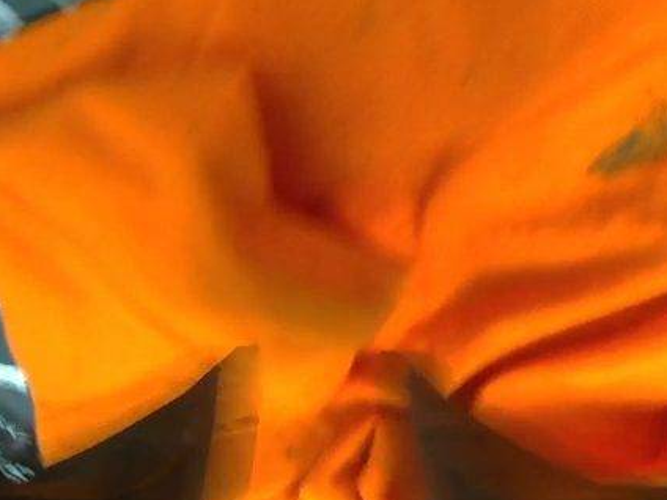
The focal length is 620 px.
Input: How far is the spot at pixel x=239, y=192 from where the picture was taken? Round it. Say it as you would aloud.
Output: thirteen centimetres
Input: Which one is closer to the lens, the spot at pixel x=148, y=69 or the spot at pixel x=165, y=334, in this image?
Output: the spot at pixel x=148, y=69
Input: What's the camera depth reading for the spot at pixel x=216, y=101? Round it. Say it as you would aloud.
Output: twelve centimetres
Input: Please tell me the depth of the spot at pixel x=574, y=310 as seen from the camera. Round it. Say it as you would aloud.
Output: fifteen centimetres
